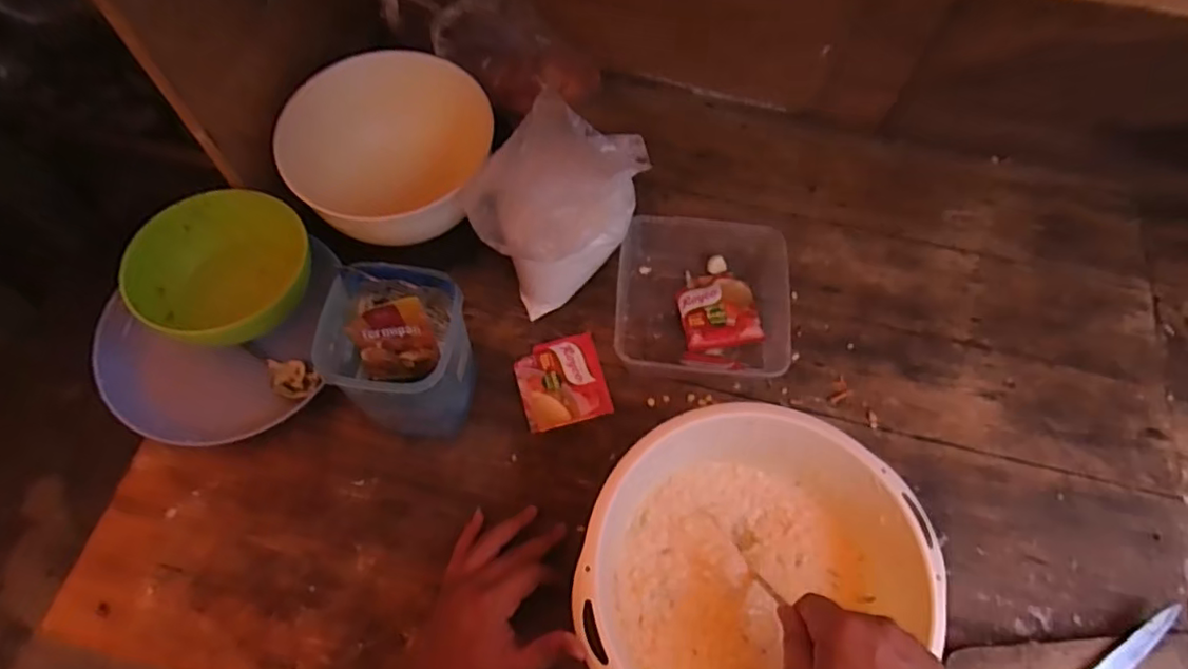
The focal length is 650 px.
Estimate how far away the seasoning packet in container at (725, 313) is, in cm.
64.1
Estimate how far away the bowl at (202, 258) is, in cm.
58.8
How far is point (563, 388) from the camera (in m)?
0.609
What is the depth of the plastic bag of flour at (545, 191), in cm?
58.6
